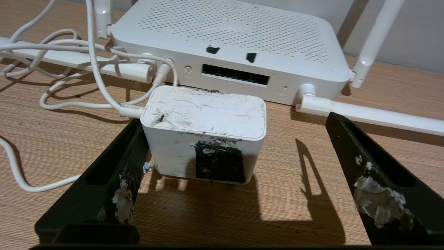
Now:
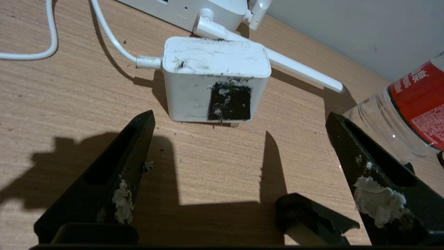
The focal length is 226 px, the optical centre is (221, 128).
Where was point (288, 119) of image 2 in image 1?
hidden
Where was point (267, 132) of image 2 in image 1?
hidden
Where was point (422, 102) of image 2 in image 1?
out of view
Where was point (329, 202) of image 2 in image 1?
out of view
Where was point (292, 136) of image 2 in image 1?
hidden
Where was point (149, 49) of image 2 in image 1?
hidden
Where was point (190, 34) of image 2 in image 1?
[291, 108]
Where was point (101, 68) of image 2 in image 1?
hidden
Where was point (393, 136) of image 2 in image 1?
out of view
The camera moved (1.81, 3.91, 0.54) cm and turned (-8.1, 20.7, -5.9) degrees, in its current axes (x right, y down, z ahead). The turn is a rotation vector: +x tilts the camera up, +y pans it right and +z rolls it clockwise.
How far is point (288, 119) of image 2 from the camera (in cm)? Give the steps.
Same point in image 1: hidden, so can't triangulate
Depth by eye ~ 20.4 cm
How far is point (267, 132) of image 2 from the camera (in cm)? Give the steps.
Same point in image 1: hidden, so can't triangulate
Depth by eye ~ 18.3 cm
